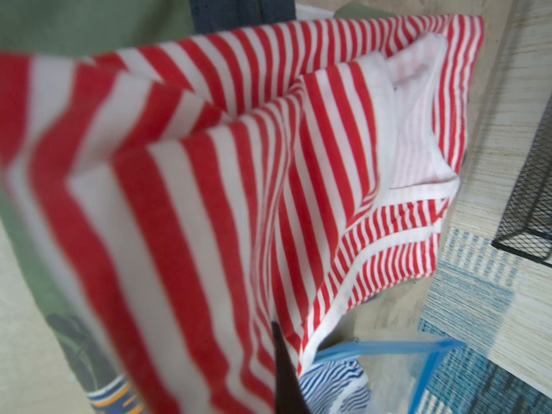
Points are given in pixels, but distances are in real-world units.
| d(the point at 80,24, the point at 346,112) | 12.0cm |
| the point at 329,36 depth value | 12.8cm |
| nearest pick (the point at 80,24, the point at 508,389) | The point at 80,24 |
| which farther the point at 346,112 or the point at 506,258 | The point at 506,258 |
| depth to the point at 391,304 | 40.3cm |
